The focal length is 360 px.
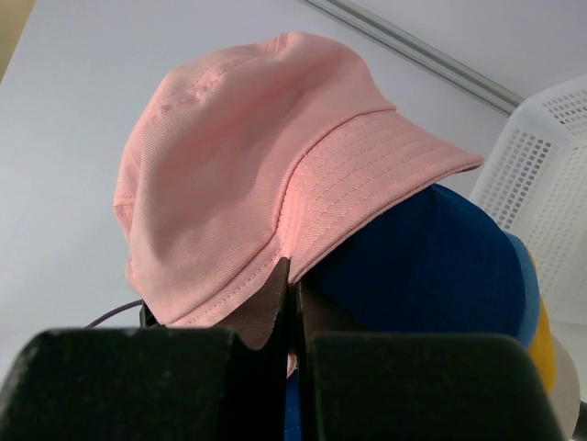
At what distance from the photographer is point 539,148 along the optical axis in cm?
61.4

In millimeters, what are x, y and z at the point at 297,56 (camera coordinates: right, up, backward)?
(0, 77, -166)

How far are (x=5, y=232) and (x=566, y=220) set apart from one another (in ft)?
3.100

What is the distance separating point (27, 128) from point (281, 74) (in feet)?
2.175

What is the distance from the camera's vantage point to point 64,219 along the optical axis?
0.645 meters

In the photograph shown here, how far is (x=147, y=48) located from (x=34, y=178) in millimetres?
307

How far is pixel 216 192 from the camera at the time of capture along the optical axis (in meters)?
0.163

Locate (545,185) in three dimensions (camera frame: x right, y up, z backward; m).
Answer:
(0.425, 0.064, -0.609)

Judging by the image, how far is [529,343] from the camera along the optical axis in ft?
0.508

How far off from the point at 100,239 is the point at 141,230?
1.890 feet

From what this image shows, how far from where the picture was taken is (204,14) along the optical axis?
2.056 feet

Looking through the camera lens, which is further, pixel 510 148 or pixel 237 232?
pixel 510 148

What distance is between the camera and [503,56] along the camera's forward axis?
0.573 meters

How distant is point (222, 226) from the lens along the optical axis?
0.157 metres

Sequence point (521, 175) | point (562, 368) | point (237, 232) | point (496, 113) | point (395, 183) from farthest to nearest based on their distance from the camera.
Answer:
point (496, 113), point (521, 175), point (562, 368), point (237, 232), point (395, 183)

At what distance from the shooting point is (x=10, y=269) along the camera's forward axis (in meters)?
0.648

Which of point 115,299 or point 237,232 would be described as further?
point 115,299
